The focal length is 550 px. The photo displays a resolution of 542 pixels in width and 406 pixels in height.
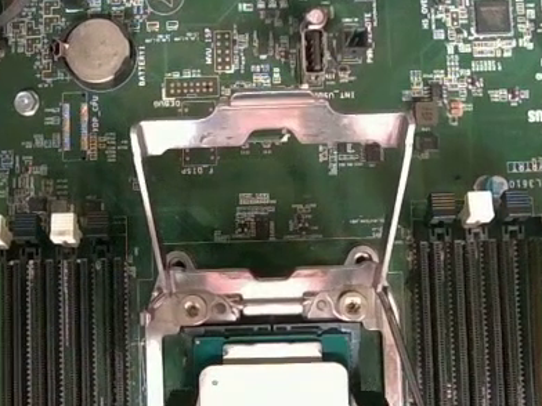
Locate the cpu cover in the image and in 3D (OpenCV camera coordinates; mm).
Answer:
(273, 113), at (0, -27, 165)

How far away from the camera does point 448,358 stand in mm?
164

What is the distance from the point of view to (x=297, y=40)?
0.17 metres

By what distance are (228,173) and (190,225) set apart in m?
0.02

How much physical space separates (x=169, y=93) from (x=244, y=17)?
33 millimetres

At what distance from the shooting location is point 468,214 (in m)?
0.15

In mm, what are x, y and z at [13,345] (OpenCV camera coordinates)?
(-77, 43, 160)

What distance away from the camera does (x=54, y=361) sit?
0.526 ft

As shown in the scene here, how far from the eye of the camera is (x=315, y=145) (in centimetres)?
17.0

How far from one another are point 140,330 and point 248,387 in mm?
36

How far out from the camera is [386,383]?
16.3cm

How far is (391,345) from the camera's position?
165mm

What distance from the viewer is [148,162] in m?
0.17

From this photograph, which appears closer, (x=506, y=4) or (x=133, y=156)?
(x=133, y=156)

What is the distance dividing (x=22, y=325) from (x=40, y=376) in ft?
0.05

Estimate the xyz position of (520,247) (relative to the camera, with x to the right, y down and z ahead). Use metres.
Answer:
(0.072, 0.013, 0.163)
